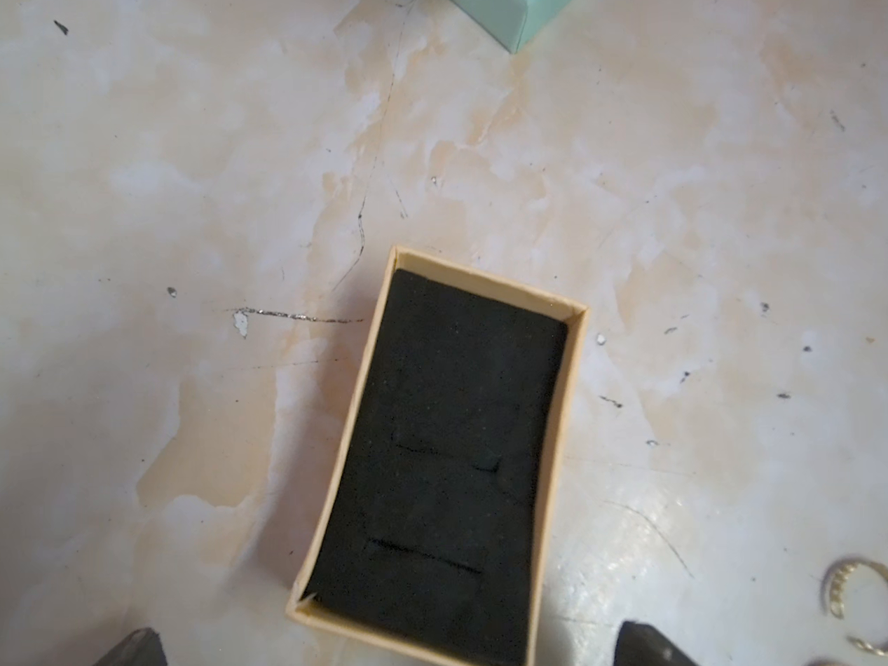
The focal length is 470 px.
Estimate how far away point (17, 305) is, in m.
0.126
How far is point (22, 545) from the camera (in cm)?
11.1
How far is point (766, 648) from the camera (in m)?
0.117
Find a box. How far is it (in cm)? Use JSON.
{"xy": [435, 469], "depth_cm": 9.8}
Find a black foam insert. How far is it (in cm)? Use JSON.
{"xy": [457, 396], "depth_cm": 10.1}
